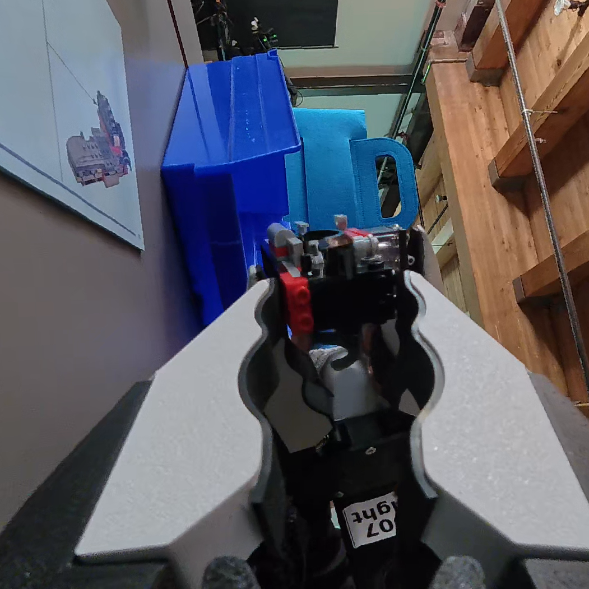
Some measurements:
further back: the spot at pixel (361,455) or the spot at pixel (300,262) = The spot at pixel (361,455)
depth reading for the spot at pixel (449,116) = 184.3 inches
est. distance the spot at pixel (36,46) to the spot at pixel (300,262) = 4.6 inches
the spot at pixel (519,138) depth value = 152.1 inches
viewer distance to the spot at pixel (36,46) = 6.7 inches
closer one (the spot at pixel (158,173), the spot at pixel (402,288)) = The spot at pixel (402,288)
